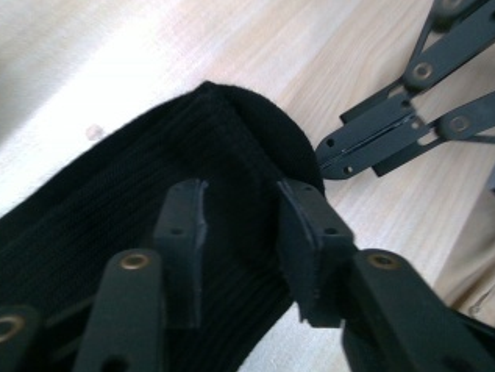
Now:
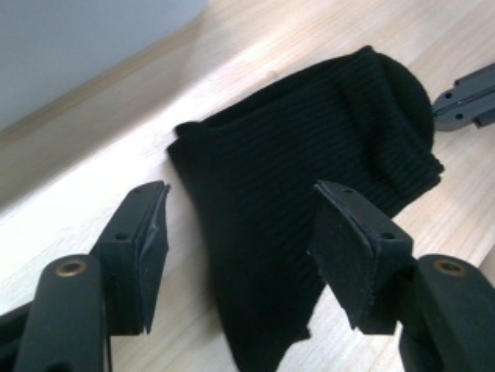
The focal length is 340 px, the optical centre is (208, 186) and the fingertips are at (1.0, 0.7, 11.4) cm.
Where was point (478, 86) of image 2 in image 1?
[366, 127]
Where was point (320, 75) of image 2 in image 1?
[148, 133]
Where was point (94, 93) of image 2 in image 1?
out of view
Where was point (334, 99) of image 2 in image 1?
[172, 165]
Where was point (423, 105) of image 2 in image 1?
[302, 147]
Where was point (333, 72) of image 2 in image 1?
[164, 126]
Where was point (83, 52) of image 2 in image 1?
out of view
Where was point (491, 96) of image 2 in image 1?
[382, 140]
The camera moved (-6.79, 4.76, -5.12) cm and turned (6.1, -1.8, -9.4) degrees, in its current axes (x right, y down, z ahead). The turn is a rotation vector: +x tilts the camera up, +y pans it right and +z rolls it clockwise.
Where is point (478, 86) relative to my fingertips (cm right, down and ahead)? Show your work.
Match in image 1: (366, 127)
Lens distortion: small
With the camera's turn undone = (366, 127) rotated by (-6.1, 1.8, 9.4) degrees = (382, 190)
Shift in y = 190 - 86 = 104 px
Pixels from centre = 190 - 186 = 4 px
Depth = (focal length · move down - pixels from centre · move ahead) / shift = (340 · 4.76 - 4 · (-5.12)) / 104 = (1618.4 - (-20.48)) / 104 = 1638.88 / 104 = 15.8 cm
Right of the camera ≈ 12.7 cm
Down from the camera ≈ -4.7 cm
From the fingertips = (right, down, depth) - fingertips = (12.7, -4.7, 15.8) - (1.0, 0.7, 11.4) = (11.7, -5.4, 4.4) cm
If I closed now, would that point be between the fingertips? no
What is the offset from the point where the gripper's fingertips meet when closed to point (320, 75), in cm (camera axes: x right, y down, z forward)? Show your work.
Match in image 1: (148, 133)
Lens distortion: small
With the camera's turn undone = (148, 133) rotated by (-6.1, 1.8, 9.4) degrees = (166, 162)
Shift in x = 166 - 320 = -154 px
Pixels from centre = 166 - 208 = -42 px
Depth = (focal length · move right - pixels from centre · move ahead) / shift = (340 · (-6.79) - (-42) · (-5.12)) / (-154) = (-2308.6 - 215.04) / (-154) = -2523.64 / (-154) = 16.4 cm
Right of the camera = (x - centre x) · depth / focal length = (320 - 208) · 16.4 / 340 = 5.4 cm
Down from the camera = (y - centre y) · depth / focal length = (75 - 186) · 16.4 / 340 = -5.4 cm
From the fingertips = (right, down, depth) - fingertips = (5.4, -5.4, 16.4) - (1.0, 0.7, 11.4) = (4.4, -6.1, 5.0) cm
If I closed now, would that point be between the fingertips? no
